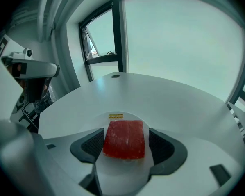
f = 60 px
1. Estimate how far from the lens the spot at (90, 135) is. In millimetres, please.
62mm
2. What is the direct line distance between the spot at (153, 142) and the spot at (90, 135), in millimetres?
82mm
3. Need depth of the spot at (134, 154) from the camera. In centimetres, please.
6.3cm
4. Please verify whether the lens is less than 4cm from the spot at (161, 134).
no
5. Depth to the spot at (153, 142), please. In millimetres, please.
68mm
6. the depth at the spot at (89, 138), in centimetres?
5.5cm
